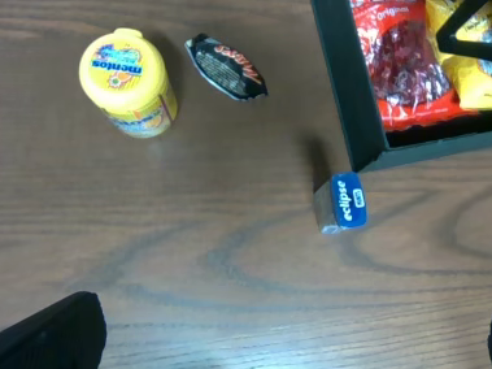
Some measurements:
[request] A lid slides in horizontally and hides the black snack packet near (226, 68) only after hiding the lid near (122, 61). From which side of the image does it enter: right or left?
[reply] left
[request] Does dragging the lid leftward take it away from the middle of the image?
[reply] yes
